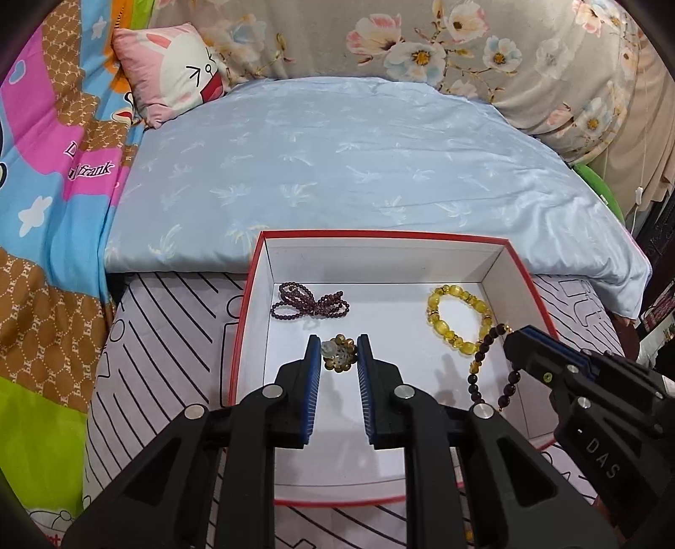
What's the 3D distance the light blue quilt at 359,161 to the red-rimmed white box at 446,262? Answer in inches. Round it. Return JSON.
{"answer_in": 8}
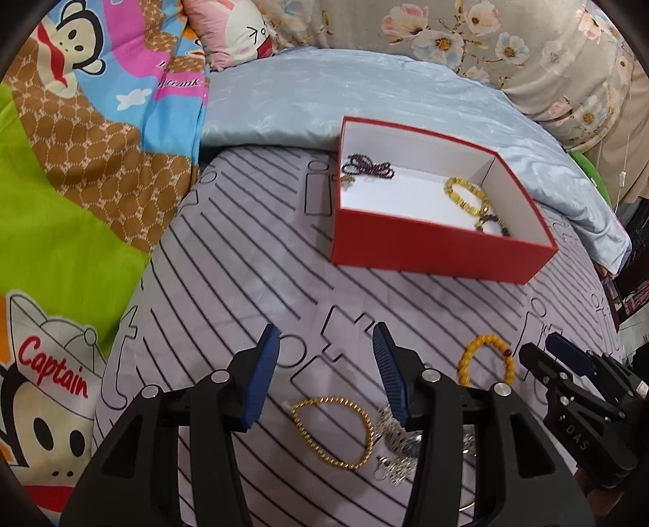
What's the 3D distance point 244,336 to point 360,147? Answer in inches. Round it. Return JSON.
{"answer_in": 10}
